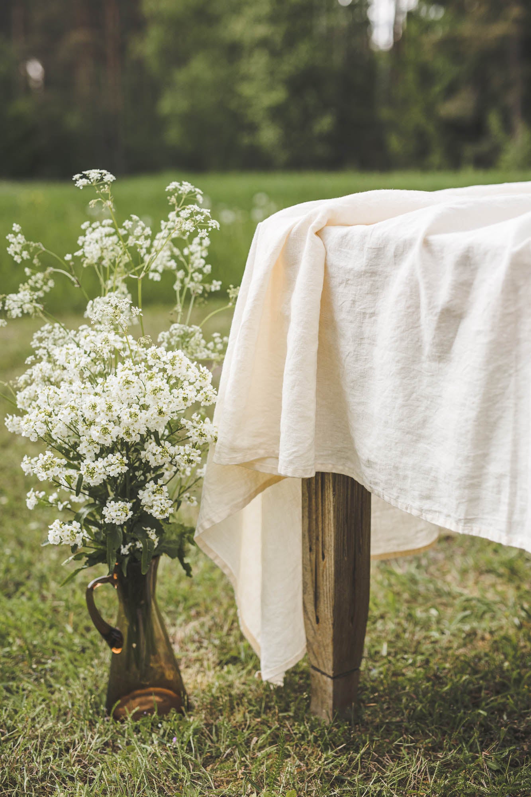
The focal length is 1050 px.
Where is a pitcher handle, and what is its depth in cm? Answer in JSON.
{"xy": [97, 617], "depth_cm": 147.4}
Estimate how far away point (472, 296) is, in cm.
114.3
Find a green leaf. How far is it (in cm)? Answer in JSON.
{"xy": [112, 545], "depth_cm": 138.2}
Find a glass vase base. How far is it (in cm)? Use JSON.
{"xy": [147, 703], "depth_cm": 152.7}
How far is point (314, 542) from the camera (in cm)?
145.5
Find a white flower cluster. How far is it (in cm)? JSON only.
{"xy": [111, 424], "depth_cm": 131.7}
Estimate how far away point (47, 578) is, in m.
1.961
